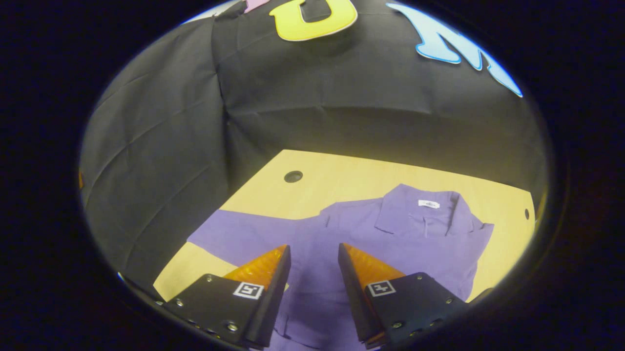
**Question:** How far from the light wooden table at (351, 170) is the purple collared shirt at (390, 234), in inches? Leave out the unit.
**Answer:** 9.2

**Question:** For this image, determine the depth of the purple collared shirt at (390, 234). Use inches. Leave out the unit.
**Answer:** 9.5

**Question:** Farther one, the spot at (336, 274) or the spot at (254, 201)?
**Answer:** spot at (254, 201)

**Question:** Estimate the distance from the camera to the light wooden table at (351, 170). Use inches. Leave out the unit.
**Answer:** 16.9

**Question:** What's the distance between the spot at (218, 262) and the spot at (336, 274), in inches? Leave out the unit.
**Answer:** 9.2

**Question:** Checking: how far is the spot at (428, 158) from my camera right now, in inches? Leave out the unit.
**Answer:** 14.3

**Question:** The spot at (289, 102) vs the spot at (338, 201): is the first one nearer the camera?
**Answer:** no

